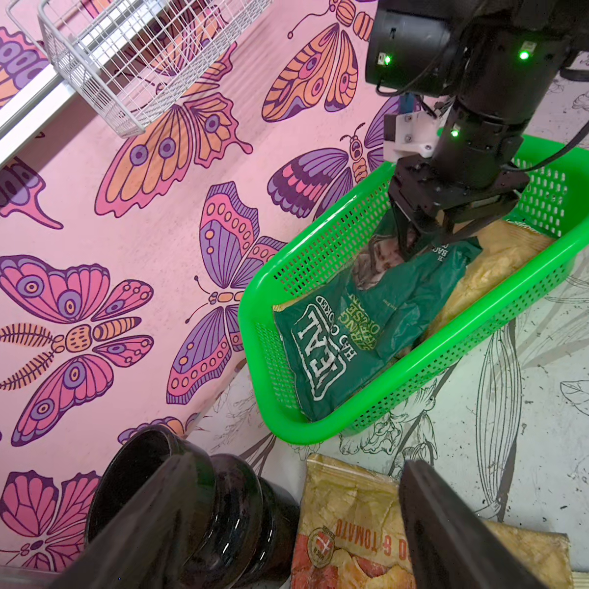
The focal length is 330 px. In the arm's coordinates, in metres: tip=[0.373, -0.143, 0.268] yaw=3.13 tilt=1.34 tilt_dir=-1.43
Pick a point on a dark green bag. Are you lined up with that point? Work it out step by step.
Dark green bag: pixel (348, 330)
Going straight down, the gripper lands: below the picture
Error right in the picture ≈ -0.052 m
Error up in the picture ≈ 0.200 m
Picture right, in the arm's axes = (cos(yaw), sin(yaw)) = (cos(3.13), sin(3.13)) = (-1.000, 0.012)
Picture up, in the arm's axes = (-sin(yaw), cos(yaw)) = (-0.012, -1.000)
Move = error right × picture right + error up × picture up = -0.052 × (-1.000, 0.012) + 0.200 × (-0.012, -1.000) = (0.050, -0.201) m
Target = tip + move = (0.373, -0.143) + (0.050, -0.201) = (0.423, -0.344) m
Length of the move = √(0.050² + (-0.201)²) = 0.207 m
Lined up (within 0.02 m)? 0.207 ≥ 0.02, so no
